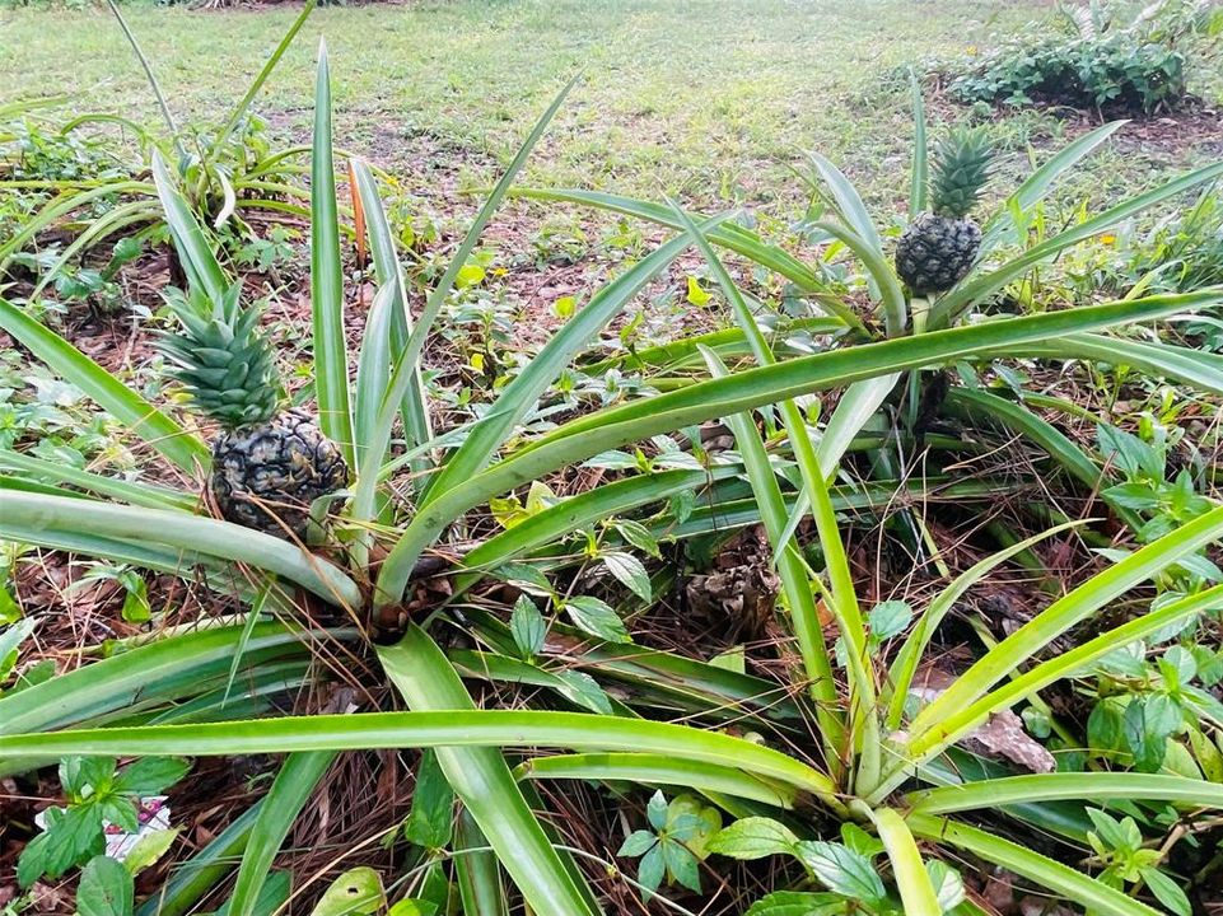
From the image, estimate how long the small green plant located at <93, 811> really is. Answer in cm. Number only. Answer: 12.8
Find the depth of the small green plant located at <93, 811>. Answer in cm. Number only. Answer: 56.8
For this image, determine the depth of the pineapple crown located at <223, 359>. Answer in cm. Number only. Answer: 60.7
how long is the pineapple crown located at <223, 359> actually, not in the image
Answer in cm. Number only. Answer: 10.8
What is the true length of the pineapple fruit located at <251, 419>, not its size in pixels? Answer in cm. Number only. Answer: 20.1
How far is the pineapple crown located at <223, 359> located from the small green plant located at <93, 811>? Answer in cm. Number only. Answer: 31.7
